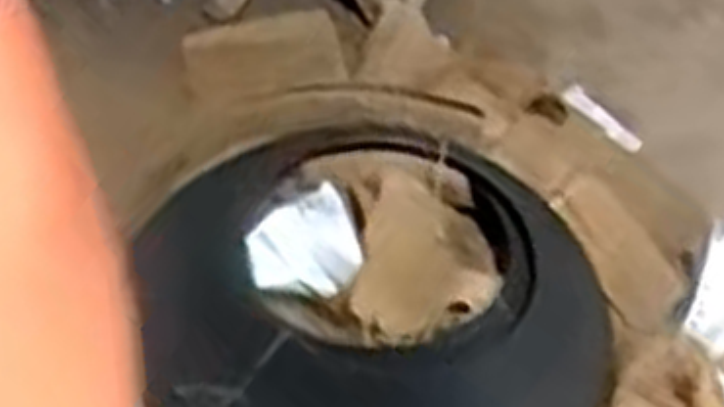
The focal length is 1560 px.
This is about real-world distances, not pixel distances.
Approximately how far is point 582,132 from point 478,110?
0.13m

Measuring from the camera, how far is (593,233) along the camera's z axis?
5.076ft

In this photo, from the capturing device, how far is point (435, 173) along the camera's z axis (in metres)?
1.47

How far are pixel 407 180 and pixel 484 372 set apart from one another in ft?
0.73

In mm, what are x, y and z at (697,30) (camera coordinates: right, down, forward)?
(401, -207, 1858)

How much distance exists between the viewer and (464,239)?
4.748ft

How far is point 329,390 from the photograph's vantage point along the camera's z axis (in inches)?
52.49

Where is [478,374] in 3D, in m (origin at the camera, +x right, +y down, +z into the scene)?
(0.098, 0.144, 1.314)

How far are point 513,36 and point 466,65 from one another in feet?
0.60

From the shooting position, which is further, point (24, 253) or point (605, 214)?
point (605, 214)

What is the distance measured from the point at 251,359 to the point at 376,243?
0.15m

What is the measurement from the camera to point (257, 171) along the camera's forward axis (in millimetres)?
1545

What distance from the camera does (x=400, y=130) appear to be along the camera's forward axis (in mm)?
1551

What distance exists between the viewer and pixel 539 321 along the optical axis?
4.612ft

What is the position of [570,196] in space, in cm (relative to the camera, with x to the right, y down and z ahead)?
(21.2, -0.7, 158.1)

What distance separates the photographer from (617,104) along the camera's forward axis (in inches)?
68.84

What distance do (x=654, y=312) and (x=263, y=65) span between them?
517 millimetres

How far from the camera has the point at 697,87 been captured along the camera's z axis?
5.846 feet
